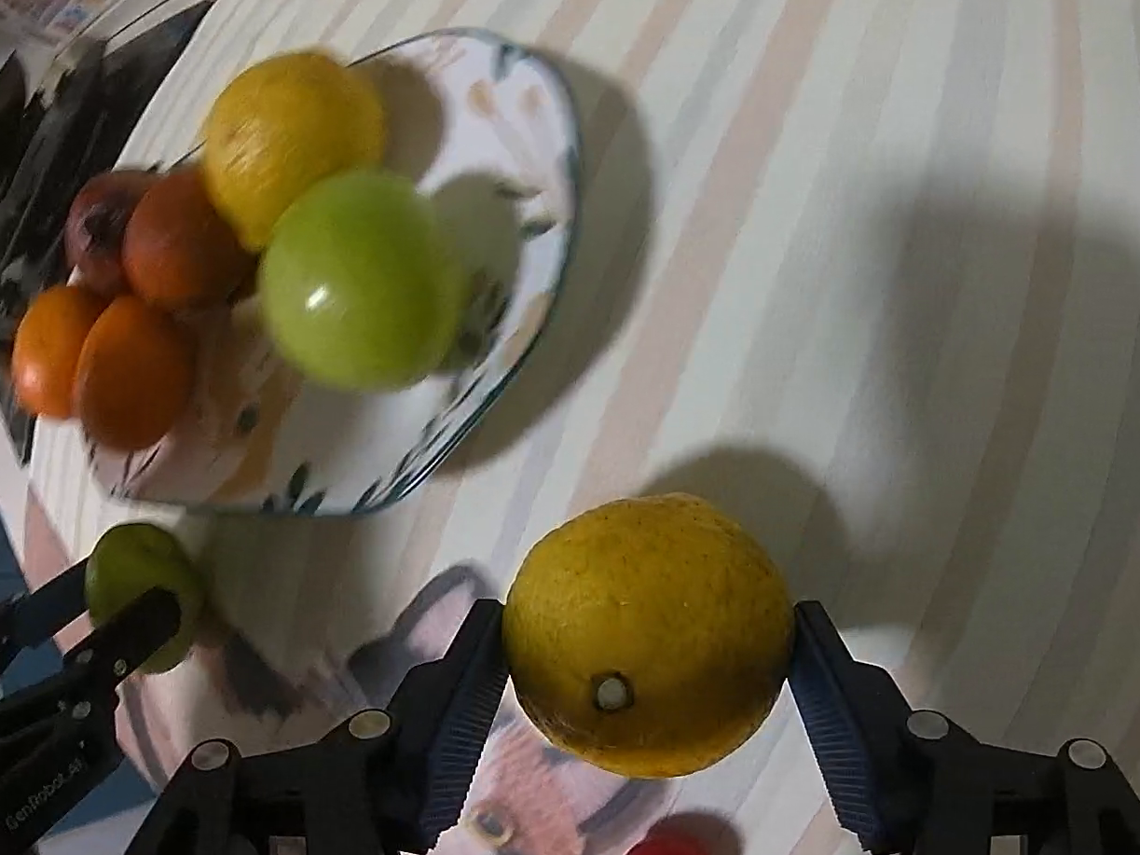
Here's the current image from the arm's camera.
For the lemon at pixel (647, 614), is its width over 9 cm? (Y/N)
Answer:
N
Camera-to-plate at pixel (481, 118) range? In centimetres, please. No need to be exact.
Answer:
15 cm
